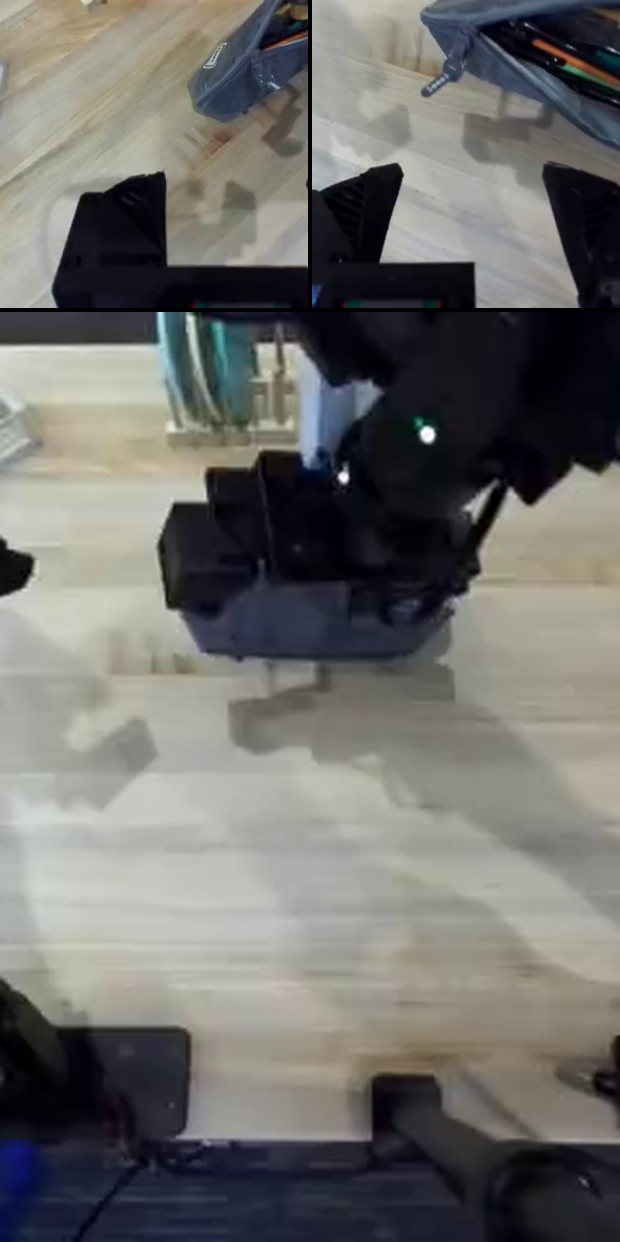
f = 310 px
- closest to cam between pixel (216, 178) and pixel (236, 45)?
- Pixel (236, 45), by the look of it.
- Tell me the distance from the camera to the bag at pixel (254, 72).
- 0.342 metres.
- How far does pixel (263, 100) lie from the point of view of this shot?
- It's roughly 0.429 metres from the lens.
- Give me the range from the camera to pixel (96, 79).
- Around 0.426 metres.
